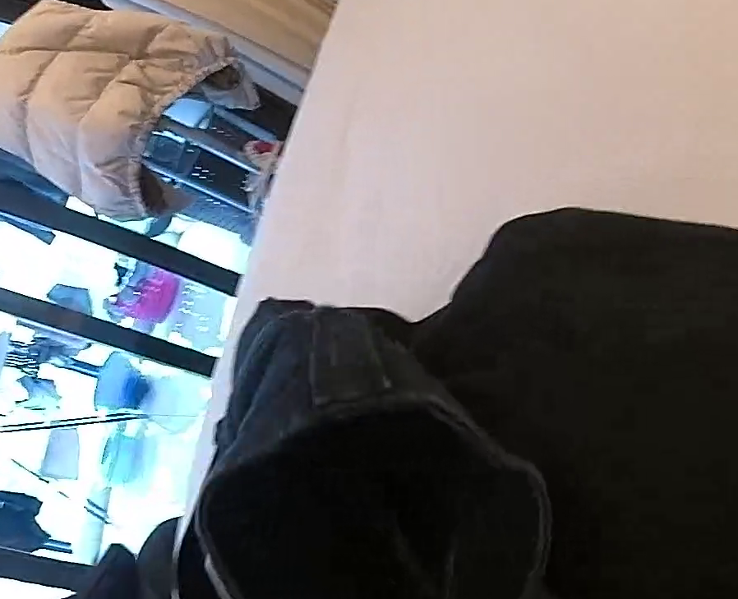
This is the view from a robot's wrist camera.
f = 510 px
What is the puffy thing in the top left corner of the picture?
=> It is a beige quilted garment, like a puffer jacket or vest.
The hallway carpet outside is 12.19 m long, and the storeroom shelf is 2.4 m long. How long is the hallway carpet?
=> 12.19 m
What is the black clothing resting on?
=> A pale, white-looking surface
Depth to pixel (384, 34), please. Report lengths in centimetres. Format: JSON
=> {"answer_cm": 48.5}
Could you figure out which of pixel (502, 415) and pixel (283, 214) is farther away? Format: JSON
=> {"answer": "pixel (283, 214)"}
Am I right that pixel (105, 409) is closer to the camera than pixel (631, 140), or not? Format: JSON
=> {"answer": false}
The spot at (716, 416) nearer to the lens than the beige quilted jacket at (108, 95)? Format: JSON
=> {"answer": true}
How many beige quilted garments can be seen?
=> There is one beige quilted garment.
